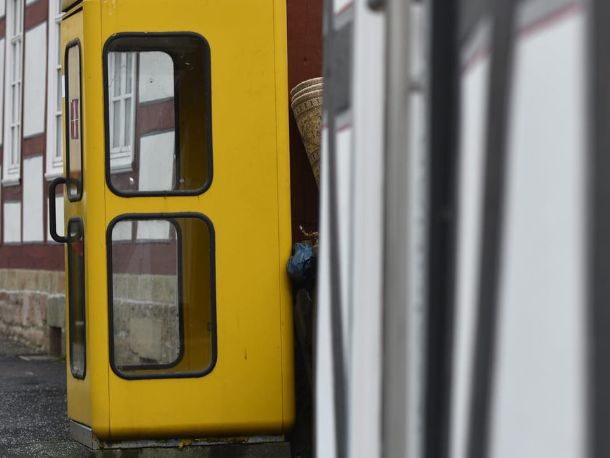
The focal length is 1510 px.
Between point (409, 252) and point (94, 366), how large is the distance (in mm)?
4756

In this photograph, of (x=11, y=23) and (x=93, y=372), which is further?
(x=11, y=23)

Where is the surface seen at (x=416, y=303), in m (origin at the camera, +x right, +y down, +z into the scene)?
(0.14, 0.09, 1.84)

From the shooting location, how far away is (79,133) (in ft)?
21.6

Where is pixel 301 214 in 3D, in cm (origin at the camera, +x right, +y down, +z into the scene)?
(-2, -7, 733)

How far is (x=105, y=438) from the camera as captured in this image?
6.56 metres

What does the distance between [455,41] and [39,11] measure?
12812 mm

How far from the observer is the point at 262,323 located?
6.52 meters

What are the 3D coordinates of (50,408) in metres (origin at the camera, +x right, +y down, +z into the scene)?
(-1.49, 1.05, 8.95)

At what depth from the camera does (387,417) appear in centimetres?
192

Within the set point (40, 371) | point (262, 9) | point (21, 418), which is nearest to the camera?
point (262, 9)

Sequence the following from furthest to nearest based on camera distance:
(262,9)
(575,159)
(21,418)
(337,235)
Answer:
1. (21,418)
2. (262,9)
3. (337,235)
4. (575,159)

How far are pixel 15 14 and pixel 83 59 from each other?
9.23m

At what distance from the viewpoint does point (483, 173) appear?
1.60 m

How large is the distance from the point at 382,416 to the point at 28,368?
9.90 meters

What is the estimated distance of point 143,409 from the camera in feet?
21.4

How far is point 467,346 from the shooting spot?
1642 mm

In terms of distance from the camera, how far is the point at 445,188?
68.4 inches

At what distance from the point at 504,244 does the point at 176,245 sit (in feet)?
16.8

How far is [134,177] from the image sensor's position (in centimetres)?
645

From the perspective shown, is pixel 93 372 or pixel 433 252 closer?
pixel 433 252

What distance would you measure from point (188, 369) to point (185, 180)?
81 cm

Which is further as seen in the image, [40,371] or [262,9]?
[40,371]
